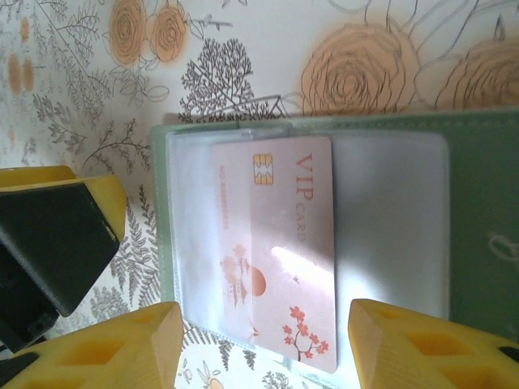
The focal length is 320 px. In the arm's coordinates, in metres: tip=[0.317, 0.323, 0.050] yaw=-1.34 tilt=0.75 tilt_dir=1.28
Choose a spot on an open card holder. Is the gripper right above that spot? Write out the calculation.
Open card holder: pixel (478, 203)
Spot straight below the gripper: (310, 288)
Offset right in the picture ≈ 0.049 m
Offset up in the picture ≈ 0.033 m
Picture right, in the arm's axes = (cos(yaw), sin(yaw)) = (cos(-1.34), sin(-1.34)) = (0.229, -0.973)
Picture up, in the arm's axes = (-sin(yaw), cos(yaw)) = (0.973, 0.229)
Move = offset right × picture right + offset up × picture up = 0.049 × (0.229, -0.973) + 0.033 × (0.973, 0.229) = (0.043, -0.040) m
New position = tip + move = (0.317, 0.323) + (0.043, -0.040) = (0.360, 0.283) m
Distance to move = √(0.043² + (-0.040)²) = 0.059 m
Lined up (within 0.02 m)? 0.059 ≥ 0.02, so no
